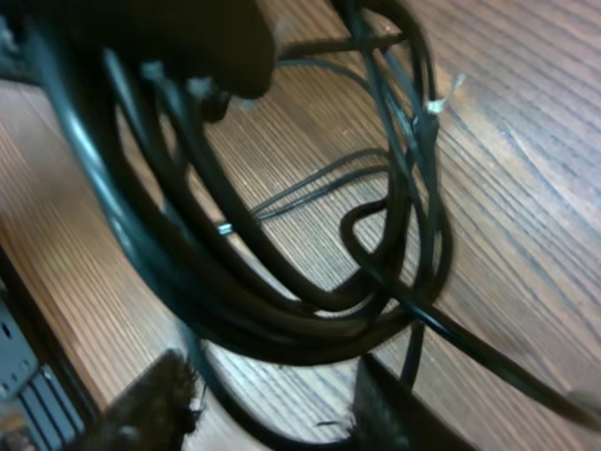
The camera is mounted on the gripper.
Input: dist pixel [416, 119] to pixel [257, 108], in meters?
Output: 0.105
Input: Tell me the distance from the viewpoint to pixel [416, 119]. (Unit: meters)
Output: 0.239
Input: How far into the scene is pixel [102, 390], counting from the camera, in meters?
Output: 0.335
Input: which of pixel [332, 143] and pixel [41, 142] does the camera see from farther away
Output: pixel [41, 142]
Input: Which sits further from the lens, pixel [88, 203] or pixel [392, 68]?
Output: pixel [88, 203]
